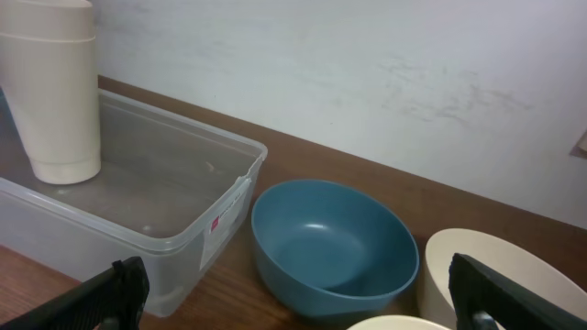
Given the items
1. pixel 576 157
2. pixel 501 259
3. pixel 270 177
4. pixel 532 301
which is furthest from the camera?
pixel 576 157

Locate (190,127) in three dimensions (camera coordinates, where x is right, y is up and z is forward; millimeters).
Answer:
(-119, 43, 353)

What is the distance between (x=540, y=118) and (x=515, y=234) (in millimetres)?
208

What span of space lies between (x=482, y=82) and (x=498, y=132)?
10.2cm

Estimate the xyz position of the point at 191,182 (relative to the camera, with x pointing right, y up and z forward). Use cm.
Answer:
(-13.0, -2.5, 38.9)

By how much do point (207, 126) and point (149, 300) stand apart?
0.19 meters

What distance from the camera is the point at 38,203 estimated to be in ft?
0.68

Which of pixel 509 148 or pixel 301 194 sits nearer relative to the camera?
pixel 301 194

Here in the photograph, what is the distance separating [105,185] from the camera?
374 mm

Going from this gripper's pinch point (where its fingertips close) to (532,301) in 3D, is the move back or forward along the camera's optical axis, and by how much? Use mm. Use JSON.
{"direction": "back", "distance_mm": 29}

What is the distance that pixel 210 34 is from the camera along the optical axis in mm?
607

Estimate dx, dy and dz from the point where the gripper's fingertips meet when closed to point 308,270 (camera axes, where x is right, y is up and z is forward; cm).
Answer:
(2.0, -8.2, 23.0)

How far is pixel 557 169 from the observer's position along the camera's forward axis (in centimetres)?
54.7

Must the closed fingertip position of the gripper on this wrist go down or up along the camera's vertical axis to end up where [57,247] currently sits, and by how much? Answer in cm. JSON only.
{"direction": "down", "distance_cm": 3.2}

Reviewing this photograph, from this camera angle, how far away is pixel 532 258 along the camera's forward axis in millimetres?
331

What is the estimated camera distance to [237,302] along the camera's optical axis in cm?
27.5

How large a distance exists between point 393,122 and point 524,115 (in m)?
0.22

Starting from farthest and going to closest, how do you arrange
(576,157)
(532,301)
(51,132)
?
1. (576,157)
2. (51,132)
3. (532,301)

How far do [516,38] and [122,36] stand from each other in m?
0.77

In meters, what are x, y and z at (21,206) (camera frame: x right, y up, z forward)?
(-0.194, -0.031, 0.212)

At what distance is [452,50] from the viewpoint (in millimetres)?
510

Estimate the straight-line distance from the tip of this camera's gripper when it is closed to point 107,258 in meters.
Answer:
0.18

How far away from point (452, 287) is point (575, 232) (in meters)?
0.69

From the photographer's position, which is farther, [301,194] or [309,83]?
[309,83]

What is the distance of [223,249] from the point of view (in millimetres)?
327

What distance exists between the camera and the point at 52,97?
30.0 cm

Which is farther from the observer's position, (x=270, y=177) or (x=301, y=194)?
(x=270, y=177)
